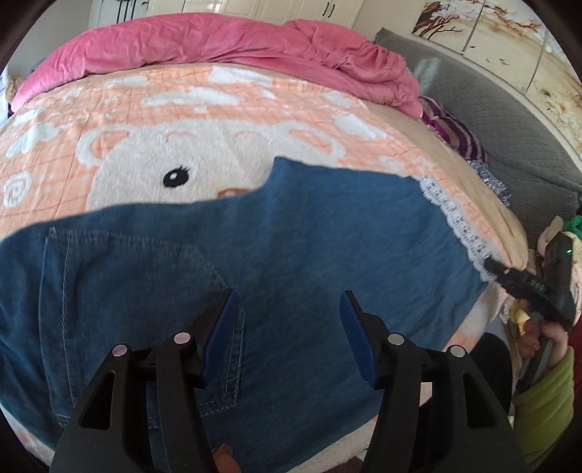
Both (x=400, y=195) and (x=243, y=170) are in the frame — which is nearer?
(x=243, y=170)

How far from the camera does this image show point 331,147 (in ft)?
1.007

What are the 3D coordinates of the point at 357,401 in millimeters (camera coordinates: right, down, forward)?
(43, 101, 108)

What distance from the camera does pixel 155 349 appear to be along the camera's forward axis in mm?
69

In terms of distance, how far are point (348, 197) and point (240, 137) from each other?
0.503ft

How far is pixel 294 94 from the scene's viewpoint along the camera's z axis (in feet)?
1.411

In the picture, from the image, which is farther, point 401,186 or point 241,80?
point 241,80

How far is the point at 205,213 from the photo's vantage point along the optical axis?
5.68 inches

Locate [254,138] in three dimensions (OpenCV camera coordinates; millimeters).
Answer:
(-44, -129, 262)

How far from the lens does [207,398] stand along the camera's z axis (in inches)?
3.29

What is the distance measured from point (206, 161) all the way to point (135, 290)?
0.157 meters

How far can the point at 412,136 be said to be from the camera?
567mm

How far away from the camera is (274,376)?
0.104 m

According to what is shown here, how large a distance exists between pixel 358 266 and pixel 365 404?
103 mm

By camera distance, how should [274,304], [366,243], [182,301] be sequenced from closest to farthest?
[182,301] → [274,304] → [366,243]

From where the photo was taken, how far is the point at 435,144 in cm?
66.9

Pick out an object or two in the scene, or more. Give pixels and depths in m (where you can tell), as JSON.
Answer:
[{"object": "bear-print blanket", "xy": [181, 120], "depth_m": 0.246}, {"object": "white lace hem", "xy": [451, 215]}, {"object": "crumpled pink duvet", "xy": [255, 43]}, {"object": "grey quilted headboard", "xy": [509, 120]}, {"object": "purple striped pillow", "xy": [455, 134], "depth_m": 0.806}, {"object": "green sleeve", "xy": [542, 400]}]

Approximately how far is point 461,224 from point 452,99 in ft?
4.597
